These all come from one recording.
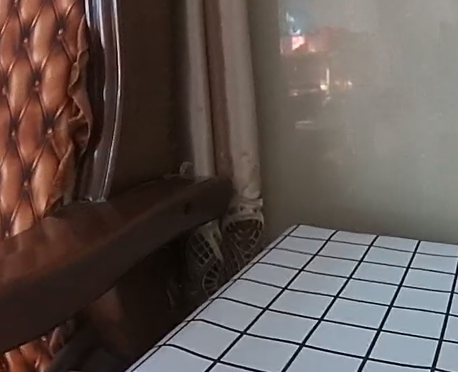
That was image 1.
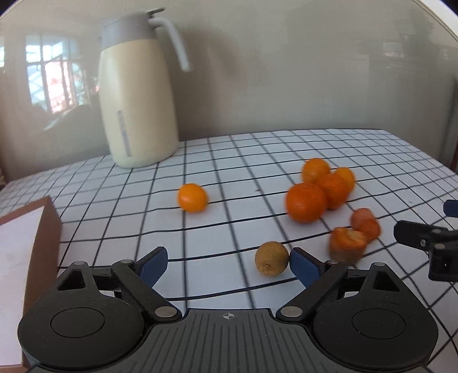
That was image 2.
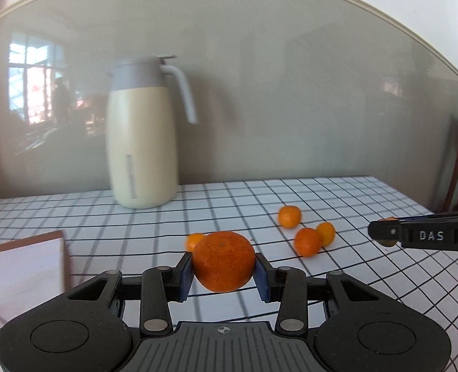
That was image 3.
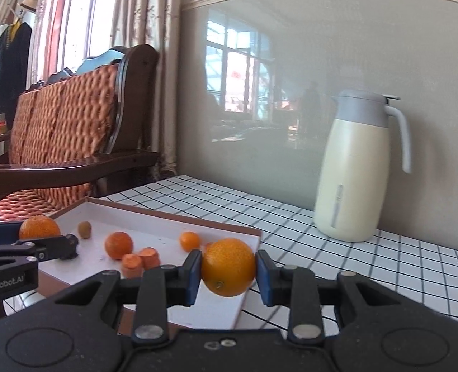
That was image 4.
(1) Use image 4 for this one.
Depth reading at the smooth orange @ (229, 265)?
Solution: 12.5 cm.
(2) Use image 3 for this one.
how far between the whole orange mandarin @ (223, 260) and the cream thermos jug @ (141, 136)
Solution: Approximately 30.2 cm.
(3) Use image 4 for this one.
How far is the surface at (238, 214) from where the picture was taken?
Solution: Roughly 55.4 cm.
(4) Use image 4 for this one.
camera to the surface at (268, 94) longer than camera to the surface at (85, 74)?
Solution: no
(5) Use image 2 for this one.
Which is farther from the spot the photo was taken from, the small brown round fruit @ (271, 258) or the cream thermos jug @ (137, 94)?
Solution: The cream thermos jug is deeper.
